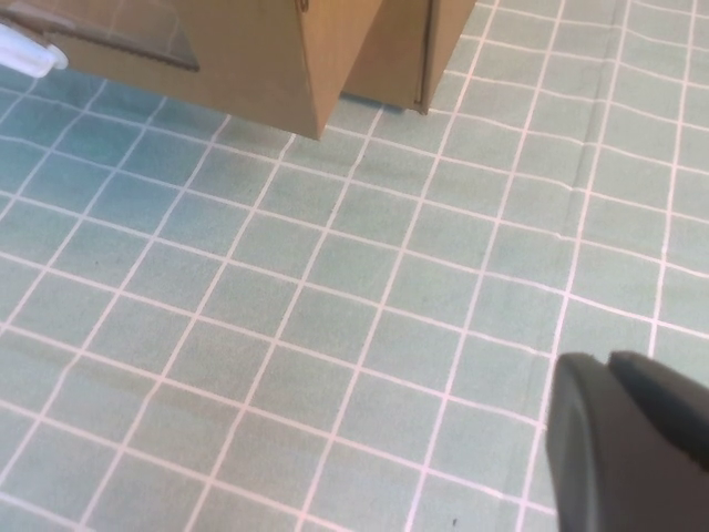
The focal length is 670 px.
Q1. How much distance separates the camera from pixel (245, 380), in cm? Digits only.
A1. 35.0

Q2. Compute the depth of pixel (185, 154) in camera coordinates. In cm, please. Digits only.
A2. 43.6

Q3. From where the camera stands, is pixel (517, 119) or pixel (70, 294) closer?
A3. pixel (70, 294)

Q4. From where this photo was taken, how far away is pixel (470, 268), in cm? Digits only.
A4. 38.4

Q5. Distance from camera: which is greater, pixel (680, 478) or pixel (475, 135)?
A5. pixel (475, 135)

Q6. Q: distance between pixel (680, 478) and pixel (470, 268), in cm? Digits only.
A6. 31.8

